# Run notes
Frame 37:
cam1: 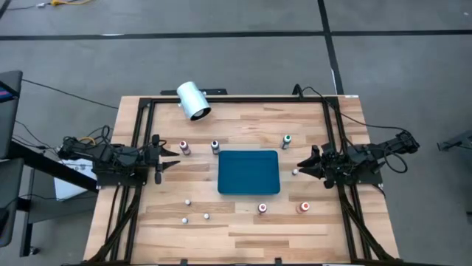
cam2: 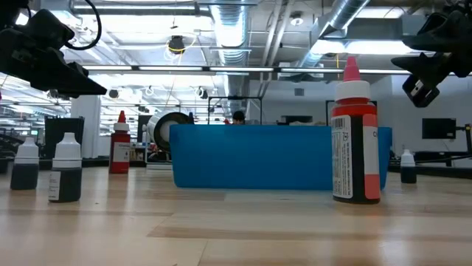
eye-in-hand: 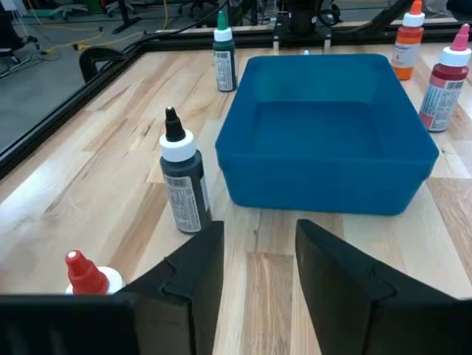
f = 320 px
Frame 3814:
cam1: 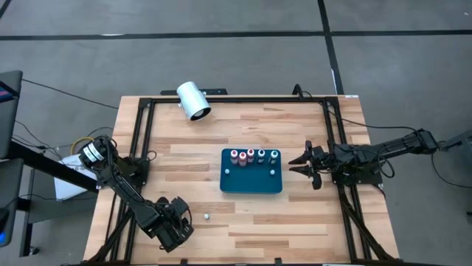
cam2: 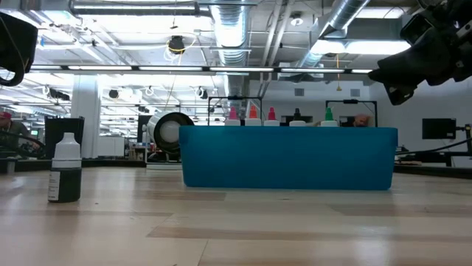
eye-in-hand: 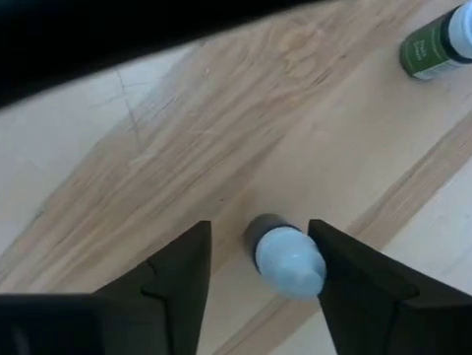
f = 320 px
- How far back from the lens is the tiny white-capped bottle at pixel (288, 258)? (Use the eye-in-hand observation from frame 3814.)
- 8.6 centimetres.
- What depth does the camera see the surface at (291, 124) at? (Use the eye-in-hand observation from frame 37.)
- 44.0 centimetres.
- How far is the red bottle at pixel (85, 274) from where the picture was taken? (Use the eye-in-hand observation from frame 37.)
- 13.5 centimetres.
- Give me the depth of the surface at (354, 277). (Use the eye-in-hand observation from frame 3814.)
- 7.2 centimetres.
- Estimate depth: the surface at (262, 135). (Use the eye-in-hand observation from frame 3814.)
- 11.9 centimetres.
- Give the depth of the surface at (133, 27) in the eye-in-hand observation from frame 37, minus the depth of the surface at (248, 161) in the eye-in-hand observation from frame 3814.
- 378.3 centimetres.
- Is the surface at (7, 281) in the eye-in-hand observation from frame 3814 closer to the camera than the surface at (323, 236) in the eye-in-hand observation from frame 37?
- No.
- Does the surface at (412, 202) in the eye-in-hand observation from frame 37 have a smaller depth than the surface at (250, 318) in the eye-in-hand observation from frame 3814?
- No.
